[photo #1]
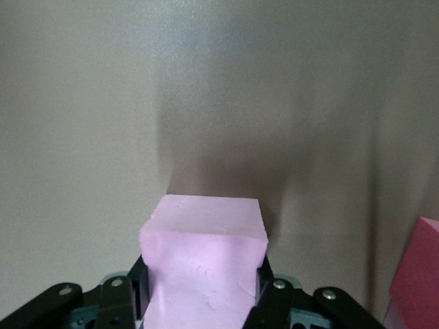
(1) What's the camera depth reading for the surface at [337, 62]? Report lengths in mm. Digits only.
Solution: 157
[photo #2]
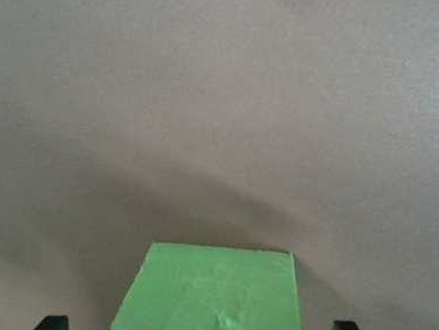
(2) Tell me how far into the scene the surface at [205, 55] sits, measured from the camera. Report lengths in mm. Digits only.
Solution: 167
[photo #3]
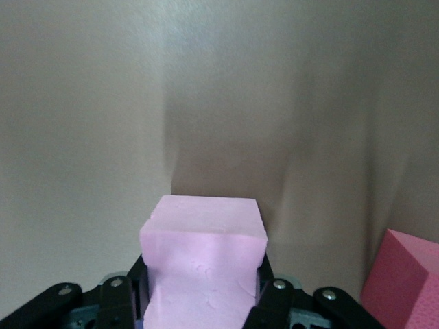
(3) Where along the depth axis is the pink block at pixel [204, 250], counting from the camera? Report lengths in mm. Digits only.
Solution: 127
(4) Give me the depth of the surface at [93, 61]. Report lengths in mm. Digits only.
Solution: 177
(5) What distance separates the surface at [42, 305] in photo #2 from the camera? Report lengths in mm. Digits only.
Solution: 204
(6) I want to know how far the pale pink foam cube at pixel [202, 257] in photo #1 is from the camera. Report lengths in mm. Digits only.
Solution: 128
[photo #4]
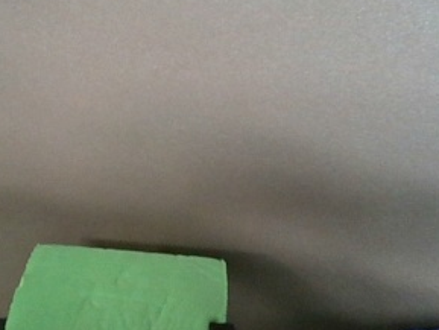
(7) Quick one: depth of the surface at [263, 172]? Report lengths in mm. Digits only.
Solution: 204
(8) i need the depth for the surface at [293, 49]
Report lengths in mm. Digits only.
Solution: 192
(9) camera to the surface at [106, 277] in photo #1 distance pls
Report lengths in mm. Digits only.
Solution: 188
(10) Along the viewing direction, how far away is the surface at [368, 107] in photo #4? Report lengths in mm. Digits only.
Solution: 201
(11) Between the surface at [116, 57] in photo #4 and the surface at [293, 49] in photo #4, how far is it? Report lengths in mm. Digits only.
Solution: 57
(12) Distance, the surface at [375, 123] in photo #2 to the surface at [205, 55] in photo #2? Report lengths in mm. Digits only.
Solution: 69
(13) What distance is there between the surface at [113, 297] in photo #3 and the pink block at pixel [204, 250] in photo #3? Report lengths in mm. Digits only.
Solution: 43
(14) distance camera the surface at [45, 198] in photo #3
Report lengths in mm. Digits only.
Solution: 199
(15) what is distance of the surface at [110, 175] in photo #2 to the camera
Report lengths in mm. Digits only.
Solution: 184
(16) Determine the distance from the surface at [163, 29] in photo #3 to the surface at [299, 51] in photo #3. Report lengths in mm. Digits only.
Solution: 89
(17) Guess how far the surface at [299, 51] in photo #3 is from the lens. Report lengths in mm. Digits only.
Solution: 171
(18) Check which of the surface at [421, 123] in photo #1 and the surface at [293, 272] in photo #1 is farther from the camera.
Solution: surface at [293, 272] in photo #1
